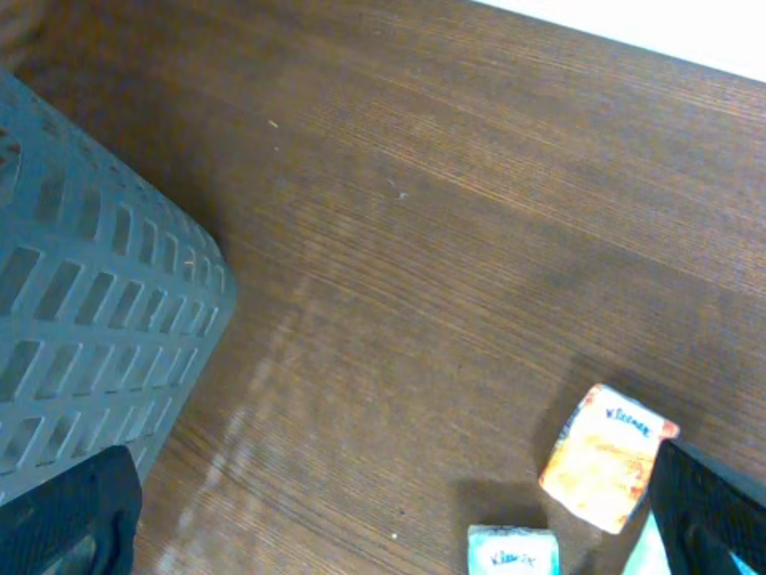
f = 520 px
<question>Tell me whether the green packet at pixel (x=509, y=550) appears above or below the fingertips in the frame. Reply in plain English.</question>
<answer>The green packet at pixel (x=509, y=550) appears below the fingertips in the frame.</answer>
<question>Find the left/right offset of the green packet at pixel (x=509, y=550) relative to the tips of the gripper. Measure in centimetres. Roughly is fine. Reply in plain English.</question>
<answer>The horizontal offset in the image from the tool tip to the green packet at pixel (x=509, y=550) is 7 cm right.</answer>
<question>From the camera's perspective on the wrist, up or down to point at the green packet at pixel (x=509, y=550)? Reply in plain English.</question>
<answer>In the camera picture, the jaws need to travel toward the green packet at pixel (x=509, y=550) by going down.</answer>
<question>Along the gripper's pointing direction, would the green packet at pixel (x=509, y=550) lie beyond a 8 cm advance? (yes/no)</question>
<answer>Yes.</answer>
